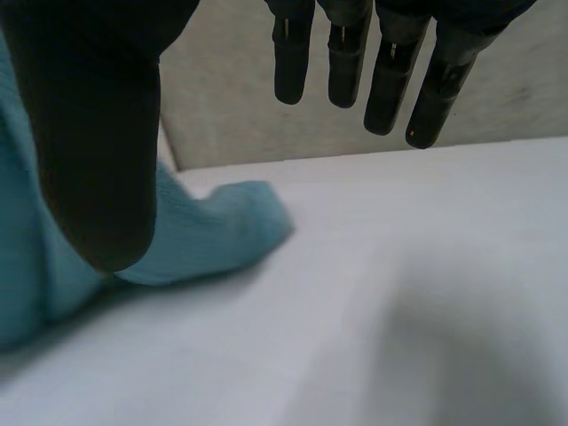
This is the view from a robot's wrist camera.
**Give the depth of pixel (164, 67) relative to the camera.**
Pixel (164, 67) sits about 33.3in away.

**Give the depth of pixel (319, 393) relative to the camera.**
Pixel (319, 393) sits about 9.1in away.

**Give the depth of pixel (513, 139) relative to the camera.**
Pixel (513, 139) sits about 22.6in away.

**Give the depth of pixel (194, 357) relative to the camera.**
Pixel (194, 357) sits about 11.1in away.

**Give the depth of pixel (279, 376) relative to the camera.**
Pixel (279, 376) sits about 9.8in away.

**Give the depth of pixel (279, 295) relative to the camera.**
Pixel (279, 295) sits about 13.0in away.

